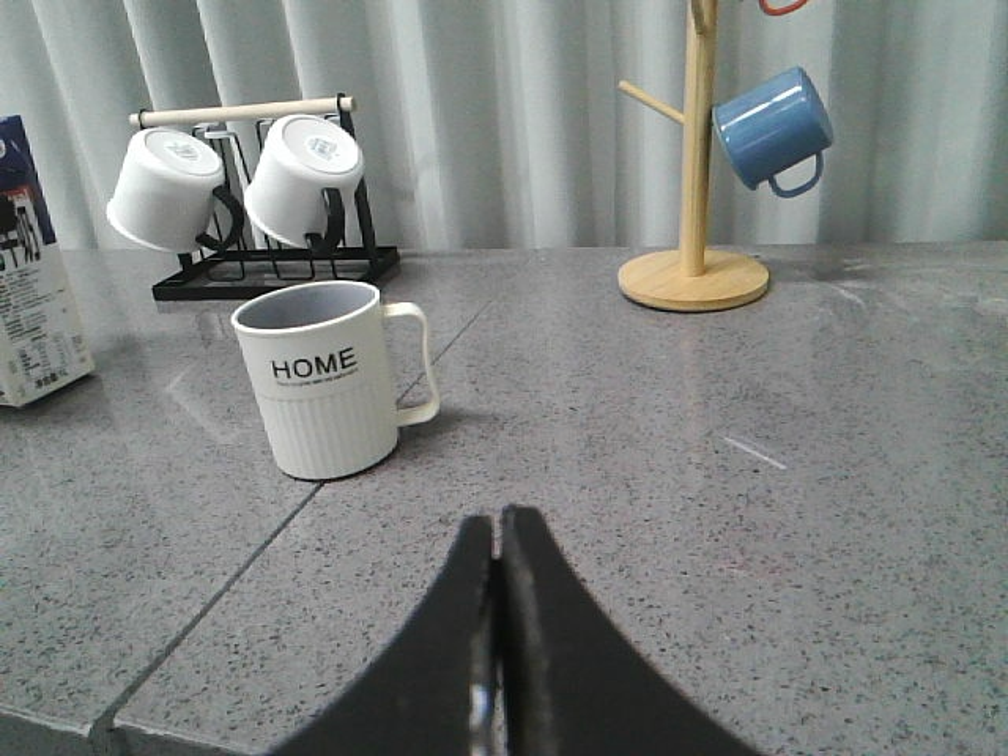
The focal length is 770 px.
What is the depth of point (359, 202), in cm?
77.7
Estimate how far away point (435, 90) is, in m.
0.80
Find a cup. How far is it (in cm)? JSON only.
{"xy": [309, 337], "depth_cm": 40.8}
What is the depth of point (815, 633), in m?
0.31
